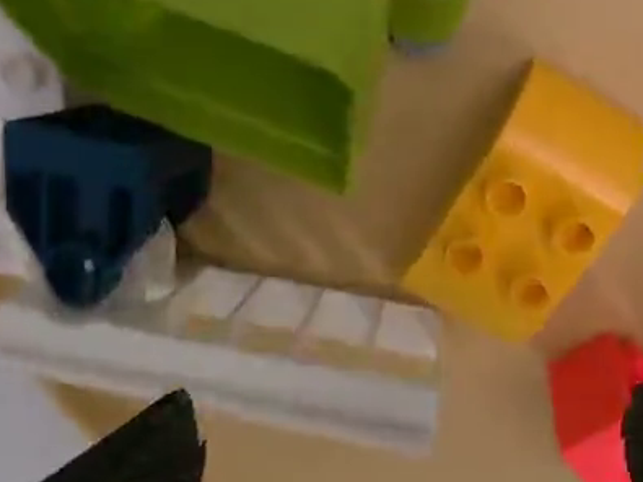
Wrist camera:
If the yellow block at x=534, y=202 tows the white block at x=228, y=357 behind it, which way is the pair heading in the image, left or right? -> right
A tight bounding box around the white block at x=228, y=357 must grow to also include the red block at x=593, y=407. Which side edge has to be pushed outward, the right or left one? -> right
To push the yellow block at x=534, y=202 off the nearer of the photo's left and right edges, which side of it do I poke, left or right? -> left
